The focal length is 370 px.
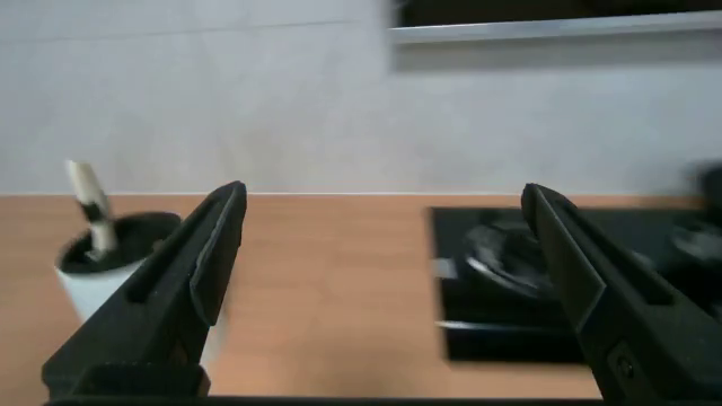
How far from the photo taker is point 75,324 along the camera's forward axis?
0.53 metres

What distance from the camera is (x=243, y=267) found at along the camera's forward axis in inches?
24.46

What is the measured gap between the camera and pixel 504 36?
0.62m

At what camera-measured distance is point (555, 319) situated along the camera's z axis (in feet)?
1.62
